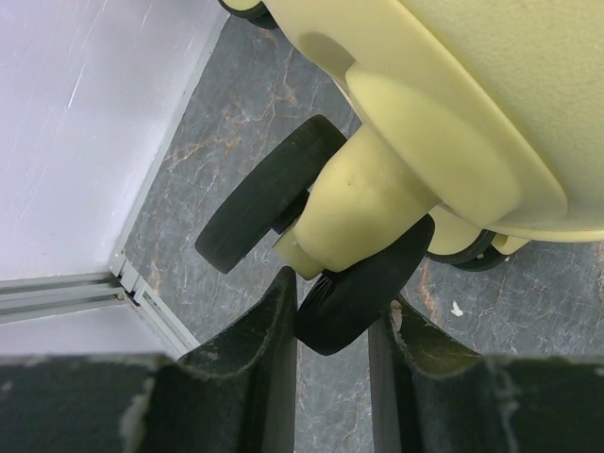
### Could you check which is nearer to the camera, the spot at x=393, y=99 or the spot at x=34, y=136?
The spot at x=393, y=99 is closest.

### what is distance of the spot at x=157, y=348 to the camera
It's roughly 461 mm from the lens.

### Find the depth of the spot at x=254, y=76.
371 mm from the camera.

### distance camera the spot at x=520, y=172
Close to 73 mm.

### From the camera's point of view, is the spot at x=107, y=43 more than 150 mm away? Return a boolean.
true

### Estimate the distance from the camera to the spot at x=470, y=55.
Looks like 63 mm.

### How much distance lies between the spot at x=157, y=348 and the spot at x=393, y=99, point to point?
Straight line: 450 mm.

